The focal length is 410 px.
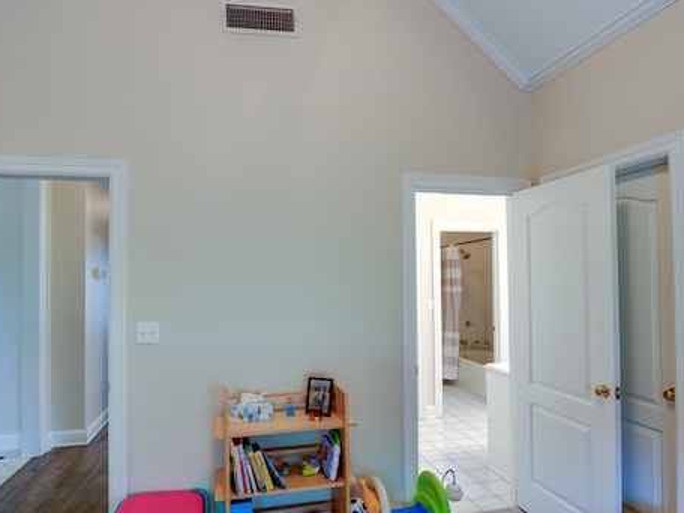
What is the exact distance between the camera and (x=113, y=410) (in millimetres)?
1996

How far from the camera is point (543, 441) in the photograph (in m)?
2.37

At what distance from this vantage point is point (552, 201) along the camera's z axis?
235cm

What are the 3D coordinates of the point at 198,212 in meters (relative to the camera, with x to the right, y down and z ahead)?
(-0.78, -0.24, 2.16)

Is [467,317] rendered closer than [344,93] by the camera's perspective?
No

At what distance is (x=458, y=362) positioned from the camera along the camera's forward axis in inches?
227

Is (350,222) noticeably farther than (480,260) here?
No

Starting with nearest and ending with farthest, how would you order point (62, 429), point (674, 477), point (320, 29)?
point (674, 477), point (320, 29), point (62, 429)

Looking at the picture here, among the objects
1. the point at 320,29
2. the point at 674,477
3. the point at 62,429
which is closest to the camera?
the point at 674,477

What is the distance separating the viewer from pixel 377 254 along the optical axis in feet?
7.87

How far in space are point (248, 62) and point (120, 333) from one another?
1.62 meters

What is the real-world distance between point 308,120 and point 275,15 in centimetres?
61

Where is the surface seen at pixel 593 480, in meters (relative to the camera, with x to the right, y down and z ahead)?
(1.22, 1.10, 2.06)

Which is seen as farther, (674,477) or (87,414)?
(87,414)

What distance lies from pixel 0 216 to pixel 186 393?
2656 mm

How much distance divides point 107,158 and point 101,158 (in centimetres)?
3

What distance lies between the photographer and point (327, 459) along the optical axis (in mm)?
2020

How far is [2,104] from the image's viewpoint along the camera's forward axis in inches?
78.0

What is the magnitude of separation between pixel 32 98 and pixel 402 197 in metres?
2.04

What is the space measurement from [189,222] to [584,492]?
2.45 meters

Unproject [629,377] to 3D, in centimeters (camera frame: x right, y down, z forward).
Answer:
(146, 62, 218)

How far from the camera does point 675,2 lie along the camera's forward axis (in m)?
1.92

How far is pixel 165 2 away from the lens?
2.21 metres
